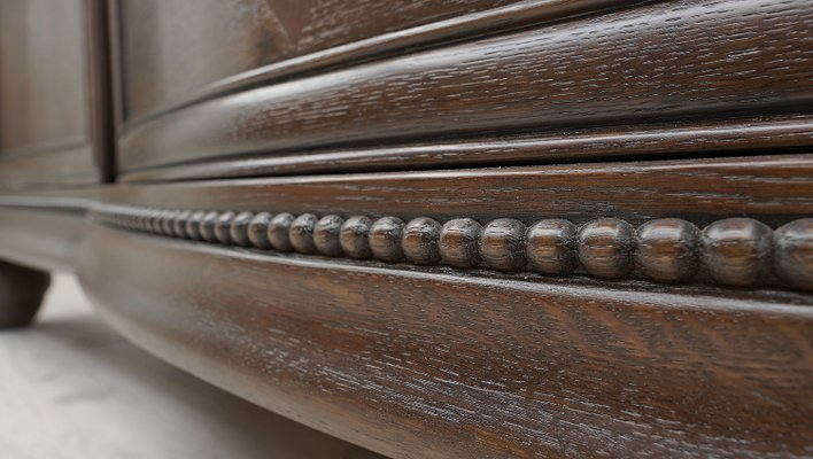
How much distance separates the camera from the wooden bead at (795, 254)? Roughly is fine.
18cm or so.
